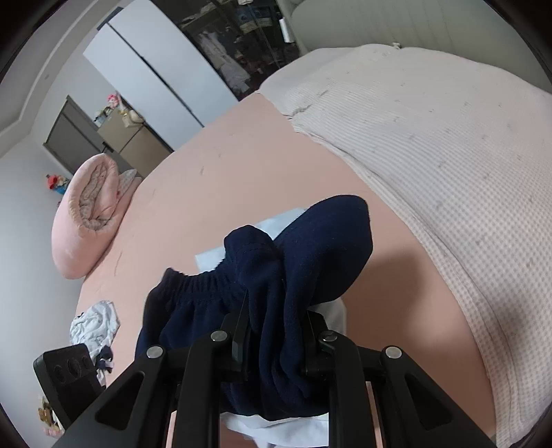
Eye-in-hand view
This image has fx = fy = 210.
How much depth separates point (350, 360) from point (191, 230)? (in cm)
36.6
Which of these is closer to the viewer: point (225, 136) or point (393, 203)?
point (393, 203)
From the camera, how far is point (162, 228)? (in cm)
52.7
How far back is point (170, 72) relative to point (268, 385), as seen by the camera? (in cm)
106.1
